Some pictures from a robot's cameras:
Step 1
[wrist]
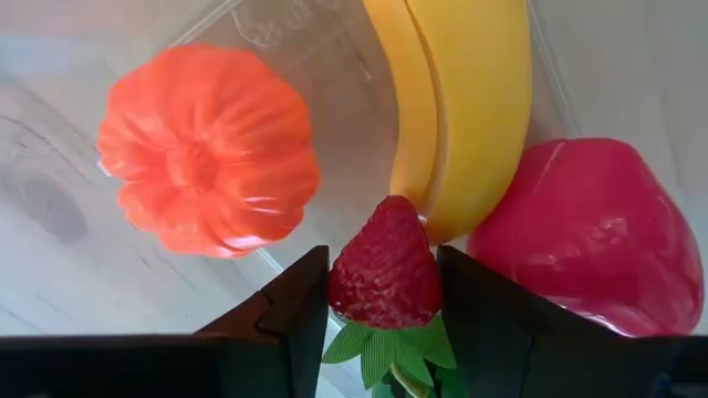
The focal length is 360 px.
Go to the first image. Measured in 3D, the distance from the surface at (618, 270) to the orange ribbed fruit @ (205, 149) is 9.6 cm.
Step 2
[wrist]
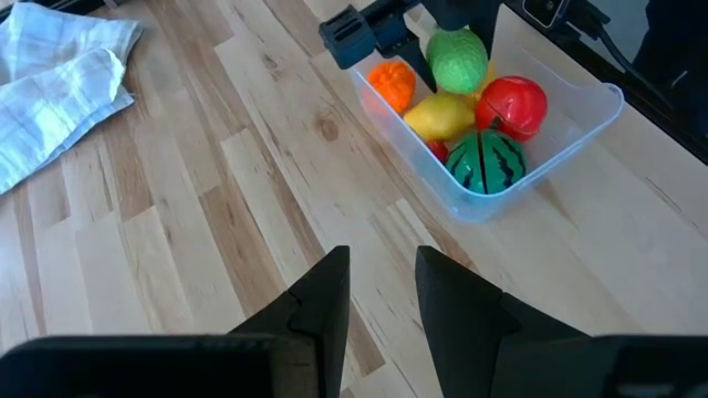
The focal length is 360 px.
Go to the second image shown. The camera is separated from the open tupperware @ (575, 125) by 32.9 cm.
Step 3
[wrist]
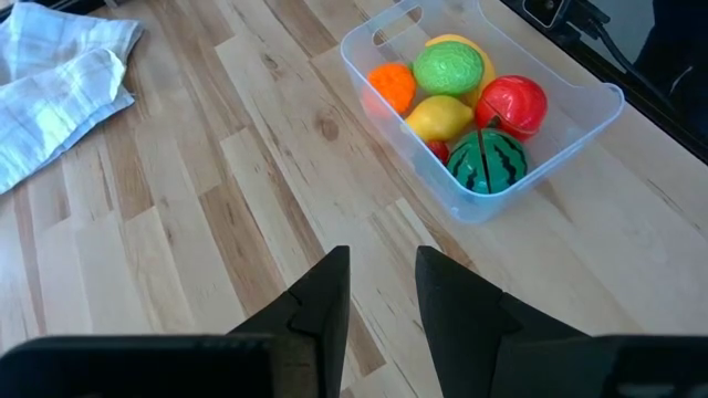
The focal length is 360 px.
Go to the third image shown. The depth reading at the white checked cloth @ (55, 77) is 43.4 cm.
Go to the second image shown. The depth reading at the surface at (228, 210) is 35.2 cm.
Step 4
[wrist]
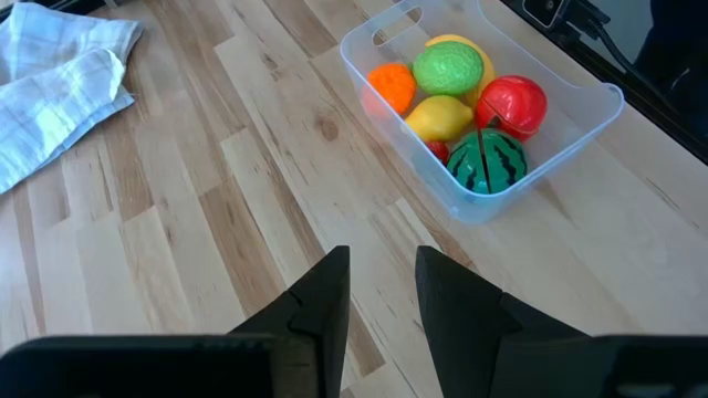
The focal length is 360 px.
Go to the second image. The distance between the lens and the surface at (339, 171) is 35.0 cm.
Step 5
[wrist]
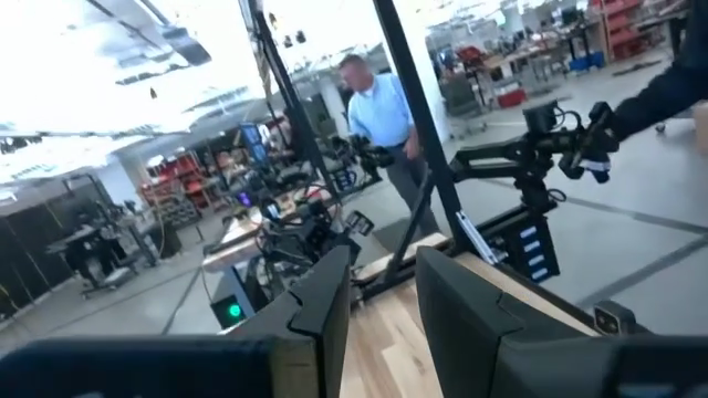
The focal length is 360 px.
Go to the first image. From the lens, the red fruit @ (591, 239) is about 8.2 cm away.
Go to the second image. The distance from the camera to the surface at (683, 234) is 28.4 cm.
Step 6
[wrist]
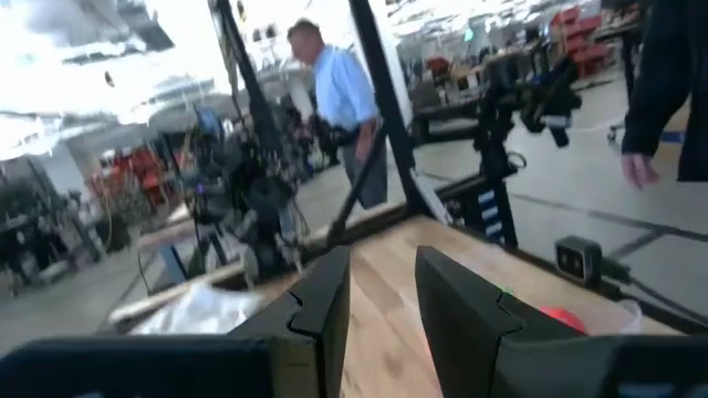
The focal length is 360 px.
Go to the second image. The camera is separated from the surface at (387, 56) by 26.8 cm.
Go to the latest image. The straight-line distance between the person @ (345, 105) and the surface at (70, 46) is 414.8 cm.
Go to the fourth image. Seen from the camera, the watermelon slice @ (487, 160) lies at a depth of 27.4 cm.
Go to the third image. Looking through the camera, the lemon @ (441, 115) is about 31.0 cm away.
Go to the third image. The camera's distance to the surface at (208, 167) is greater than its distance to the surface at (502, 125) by 7.6 cm.
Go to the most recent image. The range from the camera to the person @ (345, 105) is 190.7 cm.
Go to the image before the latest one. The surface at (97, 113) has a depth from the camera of 470.1 cm.
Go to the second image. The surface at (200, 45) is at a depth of 45.8 cm.
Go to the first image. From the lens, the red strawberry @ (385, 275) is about 8.3 cm away.
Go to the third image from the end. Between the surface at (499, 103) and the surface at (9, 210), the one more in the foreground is the surface at (499, 103).
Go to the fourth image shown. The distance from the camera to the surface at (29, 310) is 34.2 cm.
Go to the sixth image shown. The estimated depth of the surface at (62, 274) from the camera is 458.0 cm.
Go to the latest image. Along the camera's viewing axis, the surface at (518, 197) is 289.5 cm out.
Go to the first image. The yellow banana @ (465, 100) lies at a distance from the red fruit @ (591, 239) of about 4.4 cm.
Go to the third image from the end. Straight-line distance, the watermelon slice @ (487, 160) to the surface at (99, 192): 39.8 cm.
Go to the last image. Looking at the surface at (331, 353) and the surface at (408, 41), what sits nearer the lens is the surface at (331, 353).
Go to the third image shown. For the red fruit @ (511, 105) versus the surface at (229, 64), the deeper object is the surface at (229, 64).
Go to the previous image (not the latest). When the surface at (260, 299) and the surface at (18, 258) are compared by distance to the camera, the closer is the surface at (260, 299).
